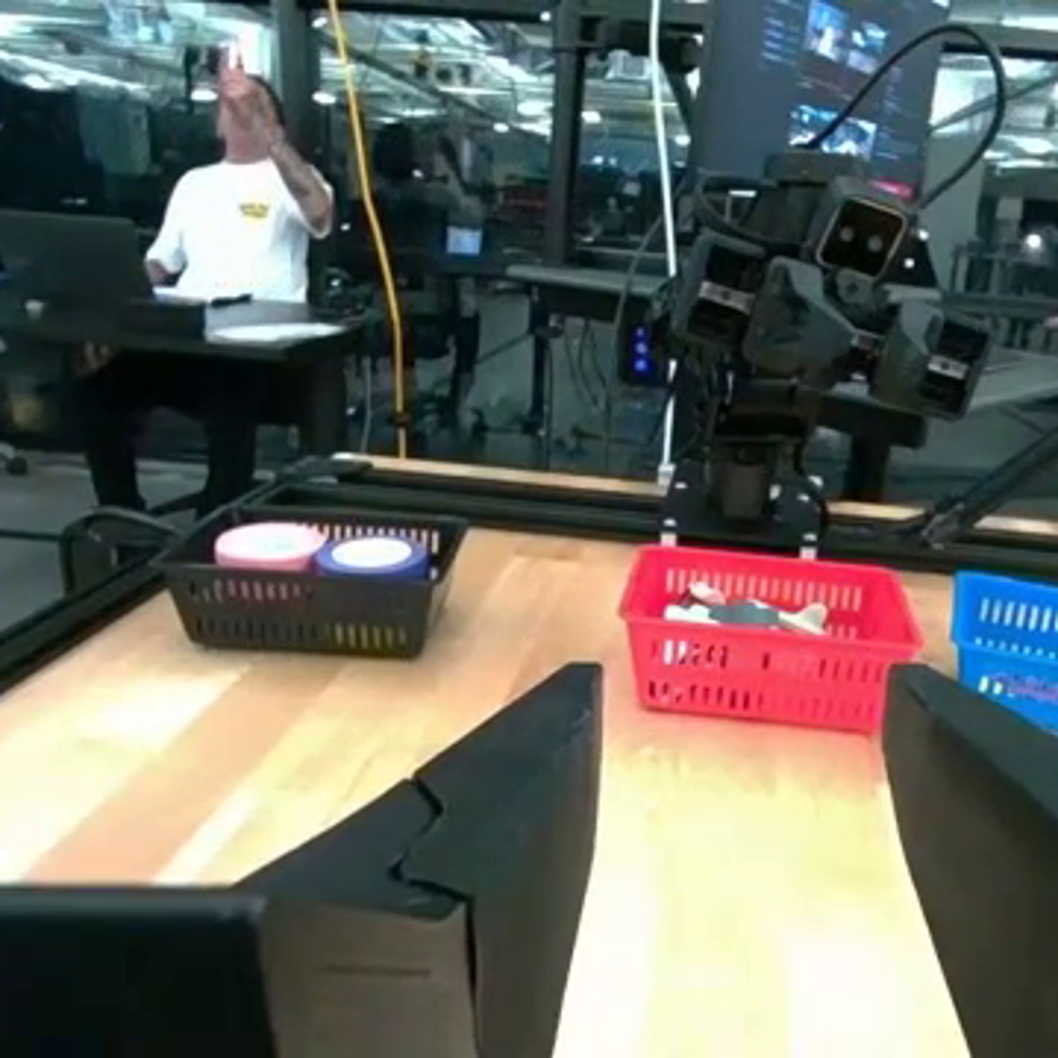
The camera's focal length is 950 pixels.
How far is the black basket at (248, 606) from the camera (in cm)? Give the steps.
Real size ≈ 15.1 cm
Edge pixels: (162, 571), (447, 589)
Size in pixels = √((447 - 162)² + (589 - 571)²) = 286 px
Distance from the camera = focal length · real size / size in pixels = 950 · 15.1 / 286 = 50.2 cm
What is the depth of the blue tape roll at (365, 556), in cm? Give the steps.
Real size ≈ 6.2 cm
Edge pixels: (315, 556), (427, 556)
Size in pixels = 427 - 315 = 112 px
Distance from the camera = focal length · real size / size in pixels = 950 · 6.2 / 112 = 52.6 cm
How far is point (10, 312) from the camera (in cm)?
196.5
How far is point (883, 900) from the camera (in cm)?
37.7
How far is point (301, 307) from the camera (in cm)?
217.7
